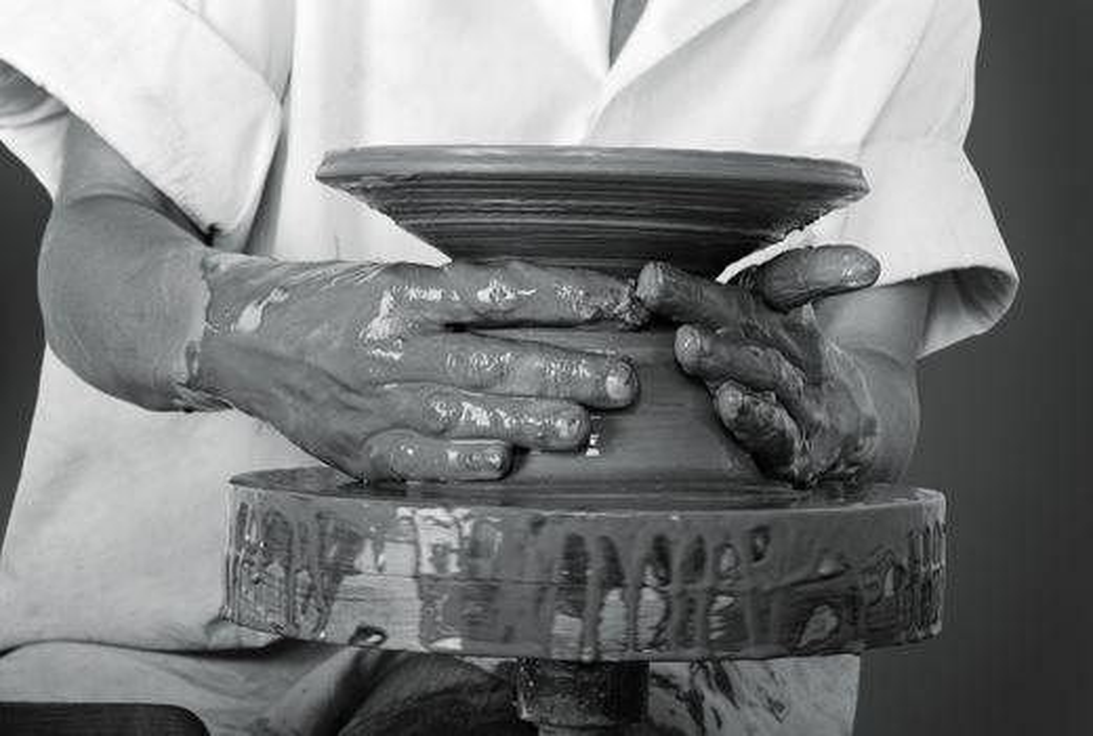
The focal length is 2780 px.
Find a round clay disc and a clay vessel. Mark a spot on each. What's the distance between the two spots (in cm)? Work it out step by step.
Round clay disc: pixel (587, 564), depth ≈ 111.7 cm
Clay vessel: pixel (612, 242), depth ≈ 120.9 cm
Difference in the image plane ≈ 13.4 cm
Depth difference = 120.9 − 111.7 = 9.2 cm
Distance = √(difference in the image plane² + depth difference²) = √(13.4² + 9.2²) = 16.3 cm
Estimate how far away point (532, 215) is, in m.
1.189
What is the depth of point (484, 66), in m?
1.645
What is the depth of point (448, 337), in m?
1.201
